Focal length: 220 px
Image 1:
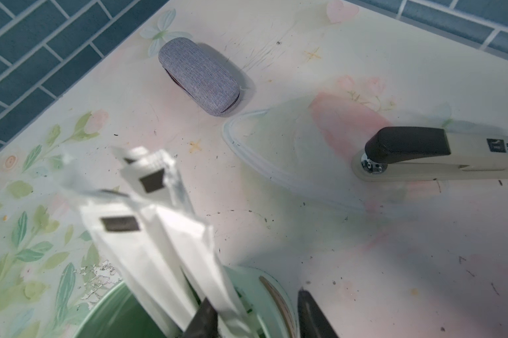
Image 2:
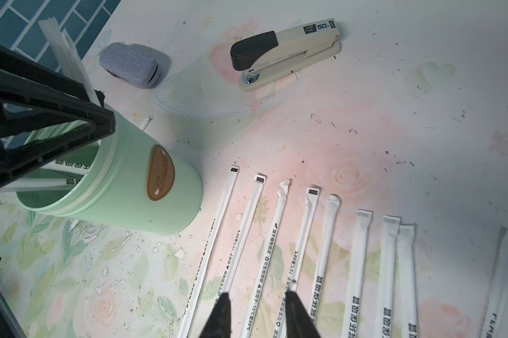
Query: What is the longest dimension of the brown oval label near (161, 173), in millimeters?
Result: 54
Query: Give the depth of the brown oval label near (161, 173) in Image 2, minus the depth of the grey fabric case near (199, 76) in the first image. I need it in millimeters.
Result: -75
